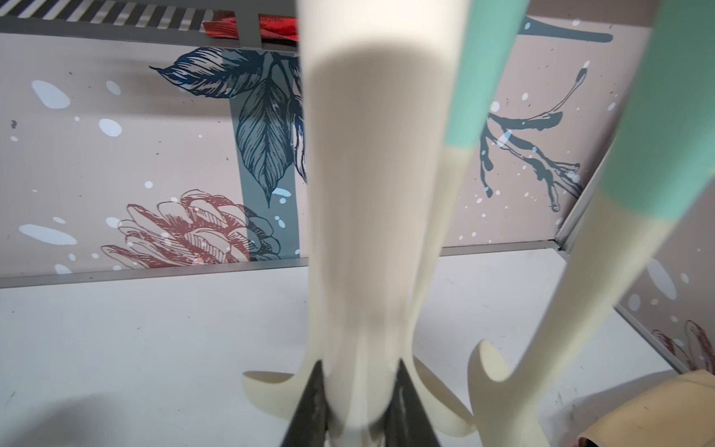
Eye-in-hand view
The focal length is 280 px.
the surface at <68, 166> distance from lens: 37.3 cm.
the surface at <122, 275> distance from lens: 44.8 cm.
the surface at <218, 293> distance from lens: 42.1 cm.
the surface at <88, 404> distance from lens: 30.3 cm.
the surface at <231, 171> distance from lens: 42.6 cm.
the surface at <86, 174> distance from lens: 38.3 cm.
